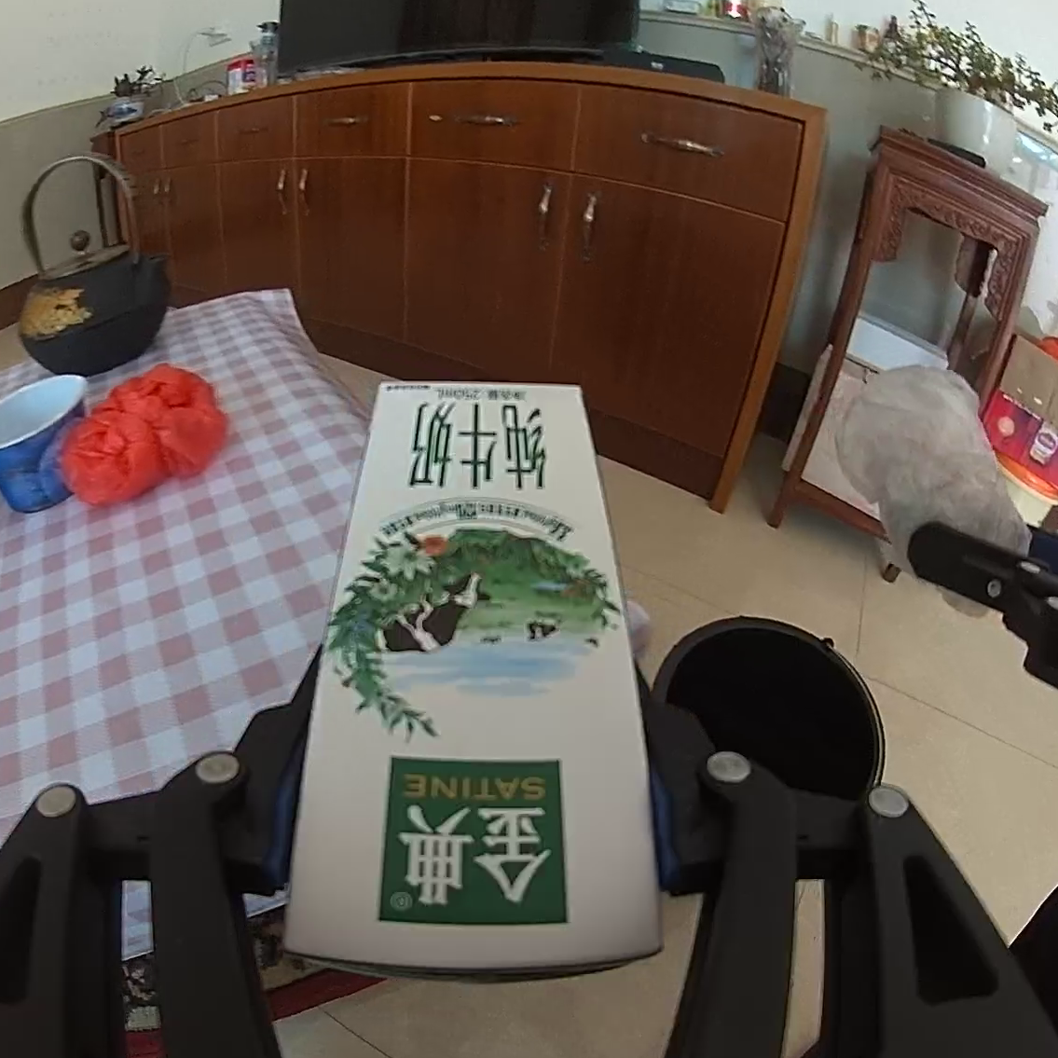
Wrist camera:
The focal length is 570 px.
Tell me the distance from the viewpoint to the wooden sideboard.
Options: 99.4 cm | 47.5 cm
99.4 cm
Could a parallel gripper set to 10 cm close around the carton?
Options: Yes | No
Yes
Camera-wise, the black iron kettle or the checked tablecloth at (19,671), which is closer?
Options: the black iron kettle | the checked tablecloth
the checked tablecloth
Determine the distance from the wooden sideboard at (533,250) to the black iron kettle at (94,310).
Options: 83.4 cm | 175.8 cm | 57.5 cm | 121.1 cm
83.4 cm
